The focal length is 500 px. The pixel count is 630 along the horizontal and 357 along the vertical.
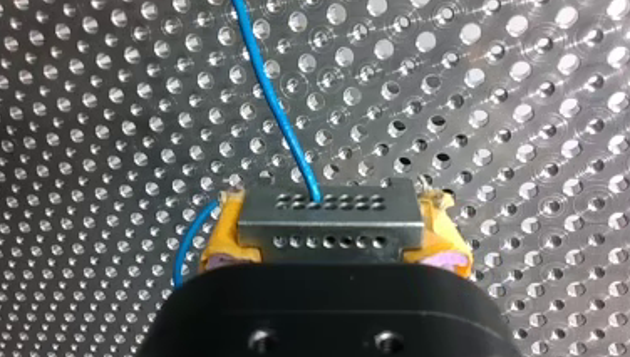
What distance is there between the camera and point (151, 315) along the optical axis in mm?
370

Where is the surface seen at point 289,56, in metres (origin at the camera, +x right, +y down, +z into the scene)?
(-0.013, -0.062, 0.257)

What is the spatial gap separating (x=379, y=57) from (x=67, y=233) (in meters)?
0.25

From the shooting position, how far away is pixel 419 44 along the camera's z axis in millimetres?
236

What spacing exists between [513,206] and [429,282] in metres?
0.19

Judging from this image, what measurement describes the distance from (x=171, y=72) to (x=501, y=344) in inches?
9.68

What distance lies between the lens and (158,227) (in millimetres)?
331

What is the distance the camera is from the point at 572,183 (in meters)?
0.24

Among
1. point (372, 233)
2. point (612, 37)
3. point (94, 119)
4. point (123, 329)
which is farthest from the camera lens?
point (123, 329)

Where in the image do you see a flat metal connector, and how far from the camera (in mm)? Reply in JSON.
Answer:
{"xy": [325, 222], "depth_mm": 117}

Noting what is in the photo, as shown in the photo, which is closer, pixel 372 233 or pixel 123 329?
pixel 372 233

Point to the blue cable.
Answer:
[267,82]

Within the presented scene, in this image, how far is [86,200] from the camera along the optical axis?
33.8 cm

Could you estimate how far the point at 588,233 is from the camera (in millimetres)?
252

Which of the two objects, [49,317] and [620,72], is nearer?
[620,72]

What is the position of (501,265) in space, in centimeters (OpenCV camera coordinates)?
(10.3, 4.8, 27.3)

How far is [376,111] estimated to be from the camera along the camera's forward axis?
259 mm

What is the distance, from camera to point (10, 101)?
12.57 inches

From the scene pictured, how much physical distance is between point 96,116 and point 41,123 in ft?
0.14
